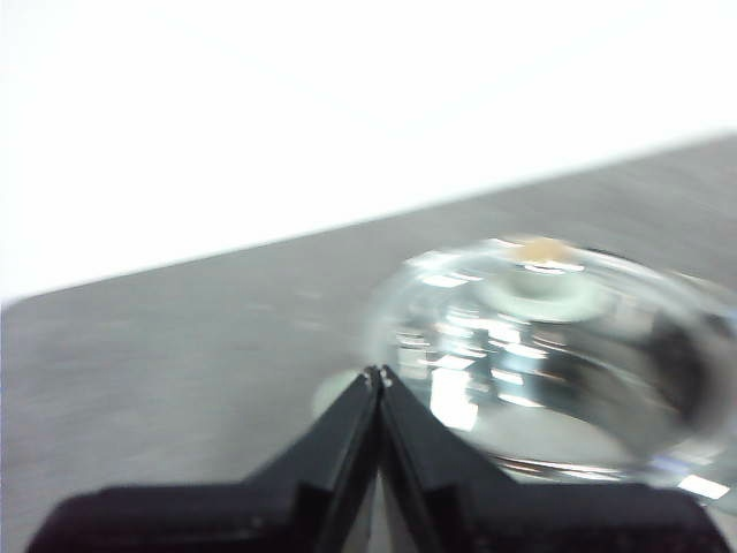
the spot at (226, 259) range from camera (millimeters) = 763
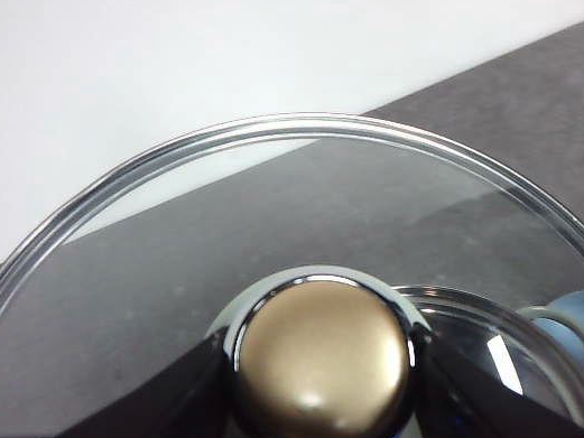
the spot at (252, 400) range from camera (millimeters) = 104
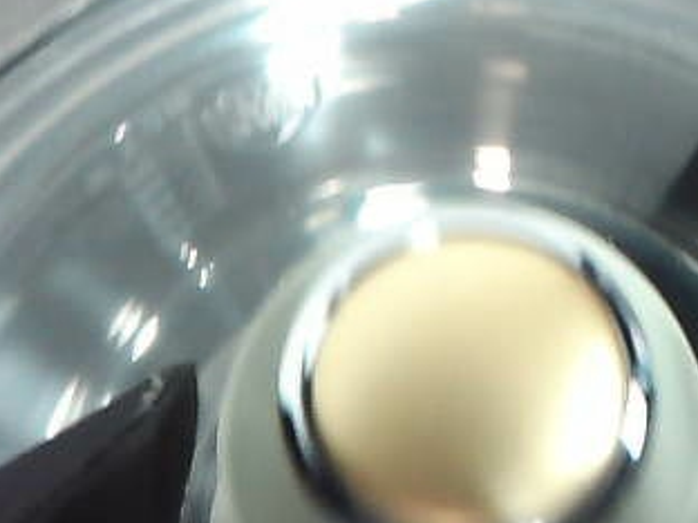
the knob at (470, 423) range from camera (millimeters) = 126
